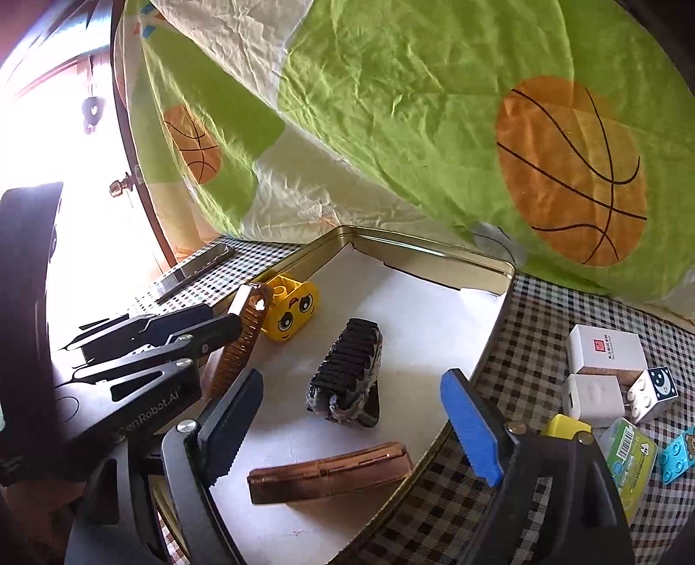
What distance separates the point at column 369, row 229 from the point at column 271, row 424?
(A) 214 mm (B) 445 mm
Answer: (A) 214 mm
What distance separates the point at column 536, row 108 from the point at column 120, row 284?
(A) 955 mm (B) 469 mm (C) 669 mm
Answer: (A) 955 mm
What distance separates the point at column 444, row 131 from the point at column 474, row 221?
(A) 30 mm (B) 52 mm (C) 91 mm
Answer: (C) 91 mm
what is distance of the point at column 271, row 424 to the camera
(A) 259 mm (B) 643 mm (C) 408 mm (D) 164 mm
Answer: (D) 164 mm
